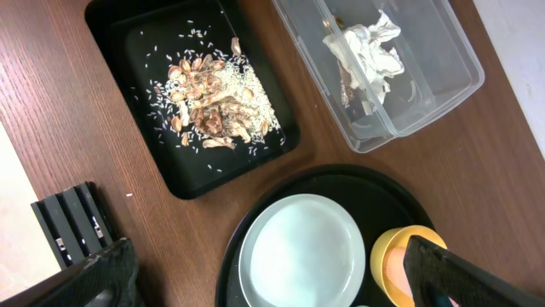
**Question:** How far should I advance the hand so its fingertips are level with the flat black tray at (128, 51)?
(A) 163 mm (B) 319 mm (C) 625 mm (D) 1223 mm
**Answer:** (B)

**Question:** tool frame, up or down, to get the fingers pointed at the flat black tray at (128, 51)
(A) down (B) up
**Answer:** (B)

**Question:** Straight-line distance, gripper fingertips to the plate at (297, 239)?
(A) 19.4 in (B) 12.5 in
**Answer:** (B)

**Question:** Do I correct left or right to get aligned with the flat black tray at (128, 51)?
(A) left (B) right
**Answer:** (A)

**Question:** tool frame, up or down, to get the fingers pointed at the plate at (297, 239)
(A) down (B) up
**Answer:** (A)

